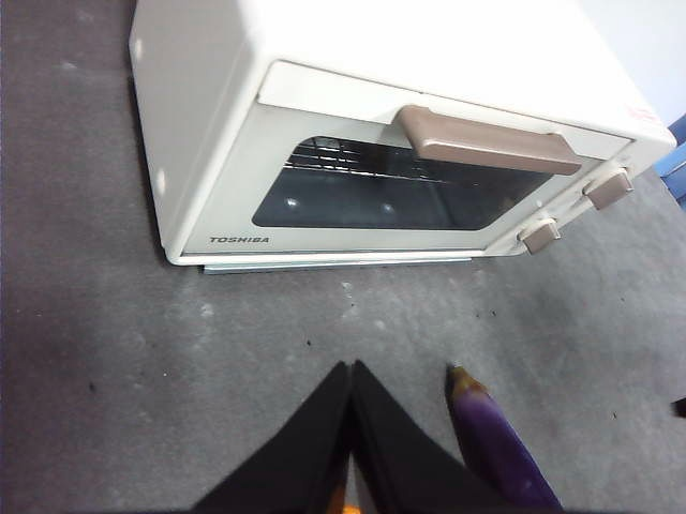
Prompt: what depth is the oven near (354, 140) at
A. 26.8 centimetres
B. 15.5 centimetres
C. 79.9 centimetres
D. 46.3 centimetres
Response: A. 26.8 centimetres

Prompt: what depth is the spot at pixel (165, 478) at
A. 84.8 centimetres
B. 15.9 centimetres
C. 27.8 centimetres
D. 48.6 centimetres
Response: C. 27.8 centimetres

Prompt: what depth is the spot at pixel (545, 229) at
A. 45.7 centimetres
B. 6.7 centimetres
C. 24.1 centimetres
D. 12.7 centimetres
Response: A. 45.7 centimetres

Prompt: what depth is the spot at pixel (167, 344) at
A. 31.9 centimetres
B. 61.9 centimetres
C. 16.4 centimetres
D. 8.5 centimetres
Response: A. 31.9 centimetres

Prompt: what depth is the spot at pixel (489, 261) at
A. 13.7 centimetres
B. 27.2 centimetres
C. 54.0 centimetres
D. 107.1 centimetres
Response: C. 54.0 centimetres

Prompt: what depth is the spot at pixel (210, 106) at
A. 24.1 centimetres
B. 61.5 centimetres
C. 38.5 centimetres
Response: A. 24.1 centimetres

